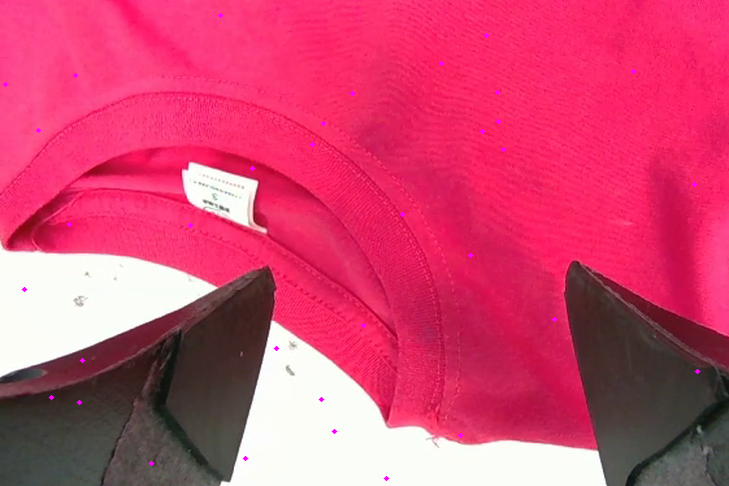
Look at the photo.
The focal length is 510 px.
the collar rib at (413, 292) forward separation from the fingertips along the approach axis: 0.015 m
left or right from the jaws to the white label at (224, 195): left
